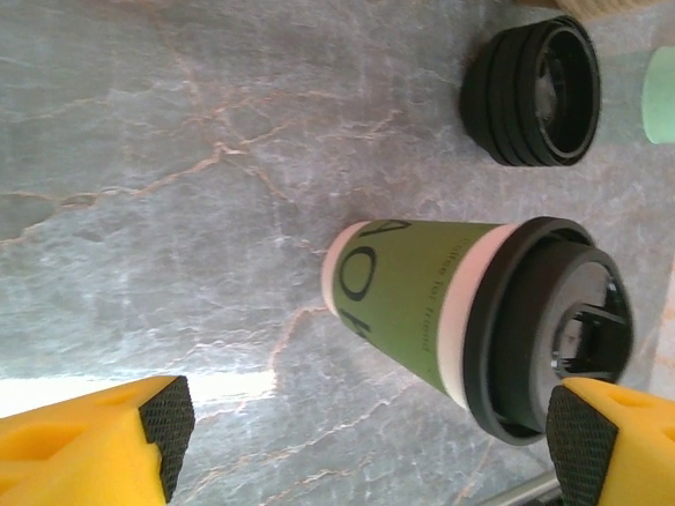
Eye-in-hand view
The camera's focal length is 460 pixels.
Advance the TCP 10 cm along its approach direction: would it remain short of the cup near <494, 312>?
No.

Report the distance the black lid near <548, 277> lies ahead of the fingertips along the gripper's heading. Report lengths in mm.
62 mm.

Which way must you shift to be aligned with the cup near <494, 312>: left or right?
Right.

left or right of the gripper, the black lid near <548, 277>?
Right.

